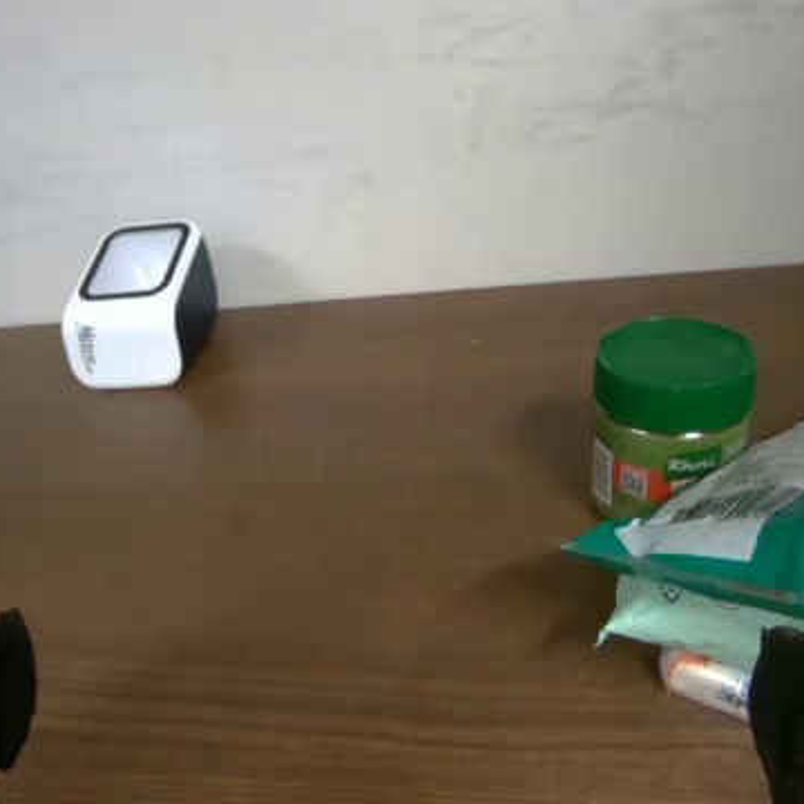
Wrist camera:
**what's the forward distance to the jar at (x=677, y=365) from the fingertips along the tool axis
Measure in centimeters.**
~21 cm

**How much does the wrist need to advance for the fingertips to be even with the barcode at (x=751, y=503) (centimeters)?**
~13 cm

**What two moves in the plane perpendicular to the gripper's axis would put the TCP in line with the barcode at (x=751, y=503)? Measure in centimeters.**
right by 12 cm, down by 6 cm

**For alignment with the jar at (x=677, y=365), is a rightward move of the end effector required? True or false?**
true

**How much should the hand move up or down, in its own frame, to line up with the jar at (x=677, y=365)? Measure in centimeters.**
down by 4 cm

